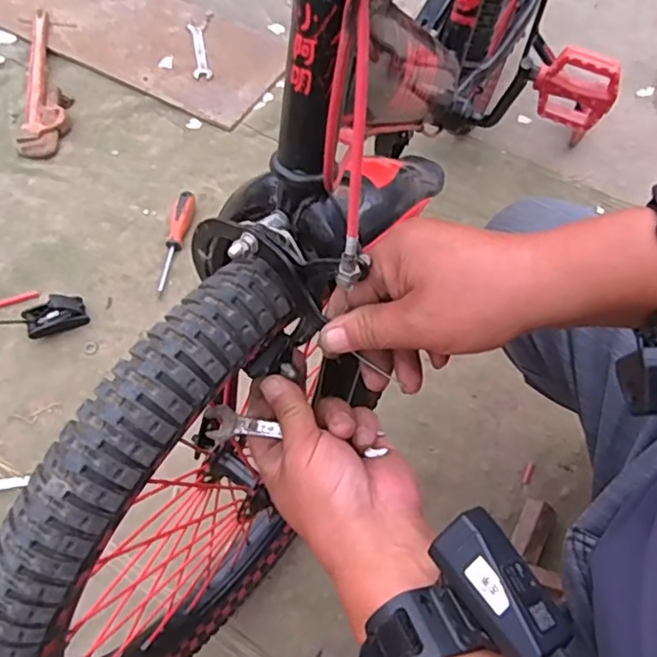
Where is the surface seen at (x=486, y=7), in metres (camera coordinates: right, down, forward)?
(0.245, -0.497, 0.929)

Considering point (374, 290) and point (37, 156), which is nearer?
point (374, 290)

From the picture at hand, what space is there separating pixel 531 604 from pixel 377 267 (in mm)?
179

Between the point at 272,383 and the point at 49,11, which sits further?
the point at 49,11

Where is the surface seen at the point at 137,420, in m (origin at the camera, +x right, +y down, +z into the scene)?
(-0.100, 0.048, 0.317)

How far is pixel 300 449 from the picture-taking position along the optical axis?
36.0cm

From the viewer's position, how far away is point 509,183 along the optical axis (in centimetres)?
105.6

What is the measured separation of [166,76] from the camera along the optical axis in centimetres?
116.4

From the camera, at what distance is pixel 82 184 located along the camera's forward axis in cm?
105.1

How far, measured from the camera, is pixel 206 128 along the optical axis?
3.637 feet

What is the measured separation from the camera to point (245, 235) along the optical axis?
1.120ft

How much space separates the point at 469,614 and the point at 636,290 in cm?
17.2

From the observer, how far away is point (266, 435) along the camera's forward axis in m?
0.40

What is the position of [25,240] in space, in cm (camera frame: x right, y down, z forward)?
(-49.7, -14.4, 98.9)

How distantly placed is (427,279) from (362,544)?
150mm

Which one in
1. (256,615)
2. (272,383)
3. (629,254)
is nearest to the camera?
(629,254)

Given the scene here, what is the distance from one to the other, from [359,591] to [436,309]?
15.6 centimetres

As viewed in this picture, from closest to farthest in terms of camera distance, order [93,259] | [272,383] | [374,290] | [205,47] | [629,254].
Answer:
[629,254] < [374,290] < [272,383] < [93,259] < [205,47]

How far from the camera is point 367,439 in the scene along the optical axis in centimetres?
38.7

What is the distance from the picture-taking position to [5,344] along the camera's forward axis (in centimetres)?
89.1

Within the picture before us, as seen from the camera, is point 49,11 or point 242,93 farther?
point 49,11

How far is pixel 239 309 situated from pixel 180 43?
3.477 ft

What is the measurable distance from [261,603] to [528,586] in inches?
20.85
